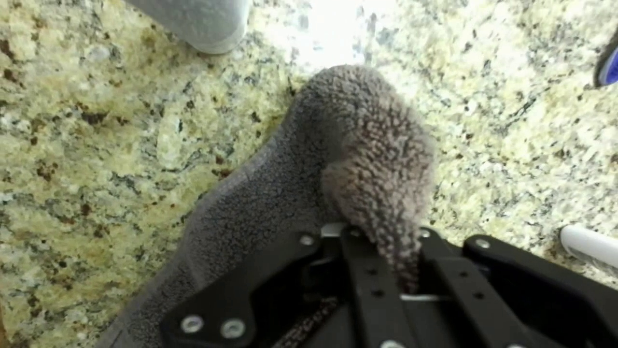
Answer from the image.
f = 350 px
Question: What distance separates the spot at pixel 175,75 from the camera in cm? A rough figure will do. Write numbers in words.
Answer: Twenty centimetres.

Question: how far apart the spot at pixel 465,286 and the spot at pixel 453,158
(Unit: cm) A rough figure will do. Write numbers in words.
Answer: Seventeen centimetres.

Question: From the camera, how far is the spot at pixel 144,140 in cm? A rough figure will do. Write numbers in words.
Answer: Twenty centimetres.

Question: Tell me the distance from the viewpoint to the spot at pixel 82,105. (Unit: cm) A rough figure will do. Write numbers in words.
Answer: Nineteen centimetres.

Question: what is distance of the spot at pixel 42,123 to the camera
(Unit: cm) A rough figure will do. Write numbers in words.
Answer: Nineteen centimetres.

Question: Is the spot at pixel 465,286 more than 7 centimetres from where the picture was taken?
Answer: Yes.

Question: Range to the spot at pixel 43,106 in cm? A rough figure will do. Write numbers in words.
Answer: Nineteen centimetres.

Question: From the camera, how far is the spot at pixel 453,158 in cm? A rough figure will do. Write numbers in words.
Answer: Twenty-four centimetres.

